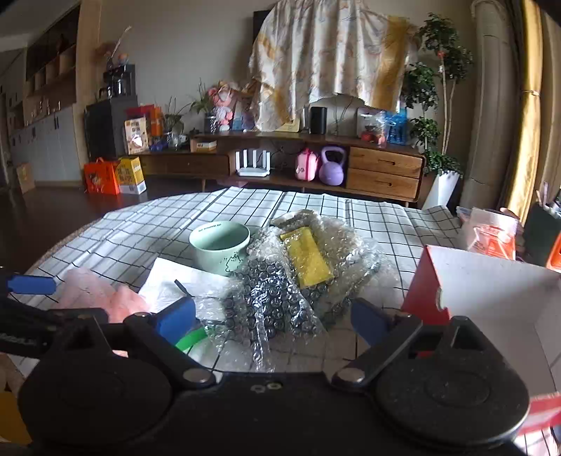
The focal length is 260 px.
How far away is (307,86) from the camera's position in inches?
63.86

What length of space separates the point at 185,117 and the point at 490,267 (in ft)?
7.967

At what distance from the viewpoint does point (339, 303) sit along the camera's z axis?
312mm

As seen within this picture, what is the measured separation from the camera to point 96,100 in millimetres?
2061

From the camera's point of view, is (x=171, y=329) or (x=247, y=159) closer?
(x=171, y=329)

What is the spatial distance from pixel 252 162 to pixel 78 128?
2.106 metres

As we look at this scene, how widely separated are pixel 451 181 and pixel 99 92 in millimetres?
3400

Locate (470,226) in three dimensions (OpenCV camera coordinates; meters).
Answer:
(0.394, -0.025, 0.424)

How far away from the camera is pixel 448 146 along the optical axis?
1512mm

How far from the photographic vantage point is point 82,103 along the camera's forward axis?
1989mm

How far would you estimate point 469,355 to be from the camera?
2.13 inches

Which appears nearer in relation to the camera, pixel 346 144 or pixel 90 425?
pixel 90 425

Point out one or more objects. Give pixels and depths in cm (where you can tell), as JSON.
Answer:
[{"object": "pale green cup", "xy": [220, 247]}, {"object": "green strip", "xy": [191, 340]}, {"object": "yellow sponge", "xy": [309, 257], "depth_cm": 34.0}]

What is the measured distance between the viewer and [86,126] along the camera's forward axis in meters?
2.081

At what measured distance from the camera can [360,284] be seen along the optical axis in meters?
0.325

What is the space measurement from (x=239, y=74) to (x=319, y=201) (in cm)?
171.9

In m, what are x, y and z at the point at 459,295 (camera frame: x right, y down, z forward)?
(0.259, 0.080, 0.297)
